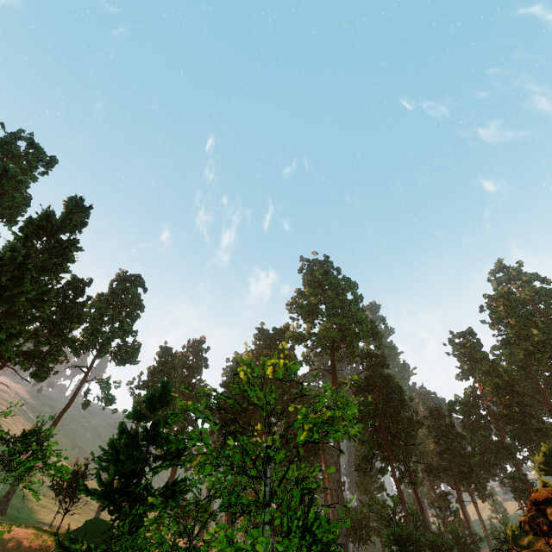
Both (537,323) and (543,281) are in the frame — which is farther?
(543,281)

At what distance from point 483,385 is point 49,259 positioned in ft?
235

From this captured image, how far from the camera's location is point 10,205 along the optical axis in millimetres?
35875

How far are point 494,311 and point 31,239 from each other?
7860cm

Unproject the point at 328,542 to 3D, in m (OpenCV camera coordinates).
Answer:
(2.87, 14.69, 15.19)

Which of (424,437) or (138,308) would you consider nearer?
(138,308)

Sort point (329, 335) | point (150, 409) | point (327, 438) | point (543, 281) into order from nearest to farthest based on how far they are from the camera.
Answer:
point (327, 438) → point (150, 409) → point (329, 335) → point (543, 281)

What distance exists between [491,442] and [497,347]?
77.9 ft

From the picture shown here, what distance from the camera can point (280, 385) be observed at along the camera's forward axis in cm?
5425

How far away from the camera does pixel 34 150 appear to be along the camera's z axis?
139 feet

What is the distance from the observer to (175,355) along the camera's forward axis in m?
47.9

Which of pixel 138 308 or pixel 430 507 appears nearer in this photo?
pixel 138 308

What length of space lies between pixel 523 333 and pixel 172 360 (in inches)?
2499

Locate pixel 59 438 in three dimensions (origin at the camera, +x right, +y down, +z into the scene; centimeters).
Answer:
(-6263, 4694, 7969)

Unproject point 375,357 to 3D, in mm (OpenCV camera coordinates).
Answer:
(18769, 15356, 52000)

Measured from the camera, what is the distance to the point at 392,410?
151 ft

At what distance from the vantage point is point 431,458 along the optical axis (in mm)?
62094

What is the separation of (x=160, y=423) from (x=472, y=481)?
161 feet

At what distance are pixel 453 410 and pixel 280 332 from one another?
1383 inches

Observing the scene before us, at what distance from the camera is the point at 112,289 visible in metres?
41.7

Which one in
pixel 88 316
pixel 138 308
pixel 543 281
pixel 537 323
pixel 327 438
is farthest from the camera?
pixel 543 281

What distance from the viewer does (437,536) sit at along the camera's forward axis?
43062 mm

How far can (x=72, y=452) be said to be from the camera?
7662 centimetres
